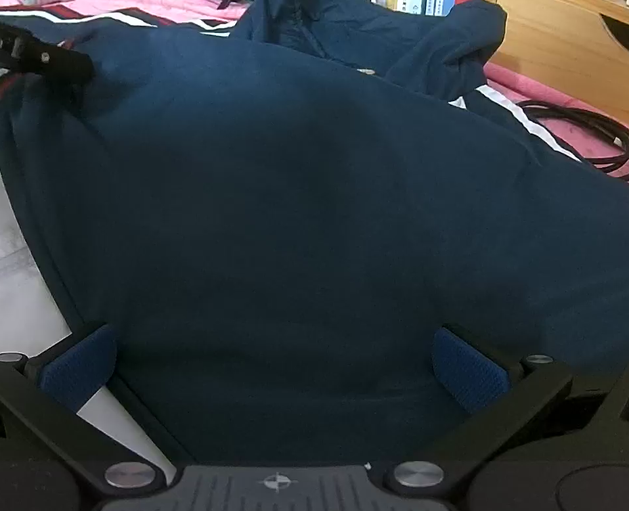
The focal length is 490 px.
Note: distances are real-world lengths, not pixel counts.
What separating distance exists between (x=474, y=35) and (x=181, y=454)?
24.6 centimetres

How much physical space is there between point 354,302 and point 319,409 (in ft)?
0.133

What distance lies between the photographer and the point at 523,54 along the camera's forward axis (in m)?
0.307

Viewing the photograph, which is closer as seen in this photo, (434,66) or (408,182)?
(408,182)

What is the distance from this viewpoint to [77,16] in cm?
40.8

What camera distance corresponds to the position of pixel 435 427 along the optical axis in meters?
0.123

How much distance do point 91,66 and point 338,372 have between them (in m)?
0.232

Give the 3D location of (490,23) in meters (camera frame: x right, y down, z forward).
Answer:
(0.102, -0.129, 0.245)

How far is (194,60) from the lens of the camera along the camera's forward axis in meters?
0.258

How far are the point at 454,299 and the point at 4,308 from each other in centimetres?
14.6

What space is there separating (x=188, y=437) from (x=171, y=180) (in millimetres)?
115

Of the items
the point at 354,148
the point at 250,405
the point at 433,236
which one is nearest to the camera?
the point at 250,405

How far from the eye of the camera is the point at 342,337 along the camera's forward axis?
0.470ft

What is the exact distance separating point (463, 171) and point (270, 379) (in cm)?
11.7

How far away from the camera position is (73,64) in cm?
23.4

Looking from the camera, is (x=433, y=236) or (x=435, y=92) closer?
(x=433, y=236)

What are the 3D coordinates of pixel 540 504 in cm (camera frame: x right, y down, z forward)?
(2.8, 3.1, 5.0)

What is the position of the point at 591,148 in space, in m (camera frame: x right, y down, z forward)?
(0.171, -0.062, 0.263)

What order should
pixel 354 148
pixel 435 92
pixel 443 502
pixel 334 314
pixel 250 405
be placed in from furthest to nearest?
pixel 435 92 → pixel 354 148 → pixel 334 314 → pixel 250 405 → pixel 443 502

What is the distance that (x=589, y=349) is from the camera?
0.437 feet

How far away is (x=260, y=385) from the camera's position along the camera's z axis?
0.131 meters

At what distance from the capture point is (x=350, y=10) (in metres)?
0.328
